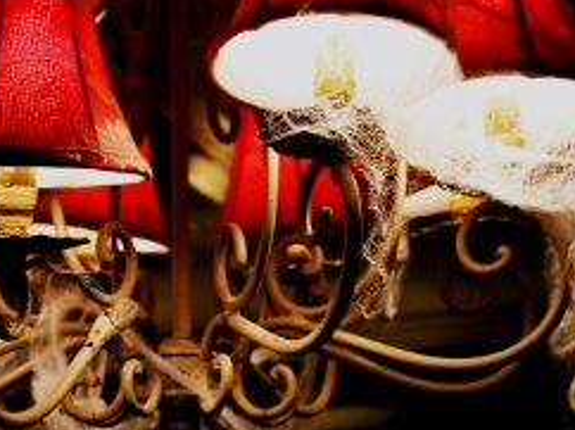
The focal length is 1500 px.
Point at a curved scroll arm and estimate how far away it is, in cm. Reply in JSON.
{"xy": [431, 362], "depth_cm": 85.7}
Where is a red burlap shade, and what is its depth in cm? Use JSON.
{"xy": [24, 86], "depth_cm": 76.8}
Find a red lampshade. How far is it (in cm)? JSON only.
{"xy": [507, 81], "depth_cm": 84.2}
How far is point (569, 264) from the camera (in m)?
0.832
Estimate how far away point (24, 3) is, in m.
0.793
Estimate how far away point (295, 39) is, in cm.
84.6
